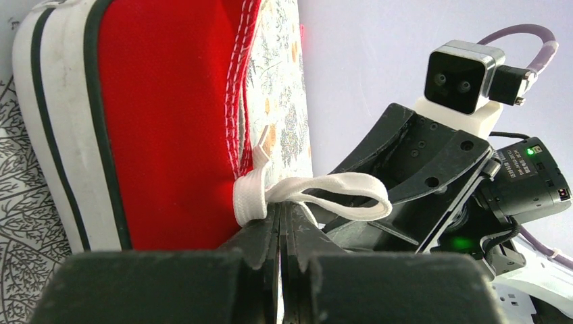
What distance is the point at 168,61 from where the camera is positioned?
8.6cm

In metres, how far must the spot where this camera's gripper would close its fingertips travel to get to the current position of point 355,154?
0.08

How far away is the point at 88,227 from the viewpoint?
95 millimetres

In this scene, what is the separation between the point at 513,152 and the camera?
0.770ft

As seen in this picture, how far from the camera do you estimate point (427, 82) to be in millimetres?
222

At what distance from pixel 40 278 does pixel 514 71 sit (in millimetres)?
265

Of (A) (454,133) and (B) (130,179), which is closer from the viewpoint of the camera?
(B) (130,179)

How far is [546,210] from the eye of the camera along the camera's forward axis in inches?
9.27

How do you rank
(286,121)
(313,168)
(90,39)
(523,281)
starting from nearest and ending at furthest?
1. (90,39)
2. (523,281)
3. (286,121)
4. (313,168)

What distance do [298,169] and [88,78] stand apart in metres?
0.47

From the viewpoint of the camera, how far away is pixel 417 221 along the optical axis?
0.631 ft

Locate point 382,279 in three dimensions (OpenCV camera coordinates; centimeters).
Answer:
(1.0, 1.2, 3.1)

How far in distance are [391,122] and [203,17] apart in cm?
16.3

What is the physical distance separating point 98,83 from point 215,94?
33 millimetres

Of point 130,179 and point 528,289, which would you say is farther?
point 528,289

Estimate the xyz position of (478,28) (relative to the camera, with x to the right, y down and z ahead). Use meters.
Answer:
(0.394, -0.283, 0.593)

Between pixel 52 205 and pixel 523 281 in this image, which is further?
pixel 523 281

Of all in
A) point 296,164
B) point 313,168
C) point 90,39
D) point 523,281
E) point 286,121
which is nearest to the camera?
point 90,39

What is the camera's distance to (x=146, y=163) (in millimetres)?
90

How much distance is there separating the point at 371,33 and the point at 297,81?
8.24 inches

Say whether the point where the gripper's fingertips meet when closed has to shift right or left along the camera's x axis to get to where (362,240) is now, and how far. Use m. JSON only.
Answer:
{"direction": "right", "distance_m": 0.048}

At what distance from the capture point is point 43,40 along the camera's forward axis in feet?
0.27

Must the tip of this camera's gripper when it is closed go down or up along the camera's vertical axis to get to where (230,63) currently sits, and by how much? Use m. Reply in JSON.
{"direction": "up", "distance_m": 0.051}

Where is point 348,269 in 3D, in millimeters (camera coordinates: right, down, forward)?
(7, 12, 32)

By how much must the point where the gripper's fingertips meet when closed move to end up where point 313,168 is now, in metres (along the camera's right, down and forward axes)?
(0.068, -0.010, 0.611)

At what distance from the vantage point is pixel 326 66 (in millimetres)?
671

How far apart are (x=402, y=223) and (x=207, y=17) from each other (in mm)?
168
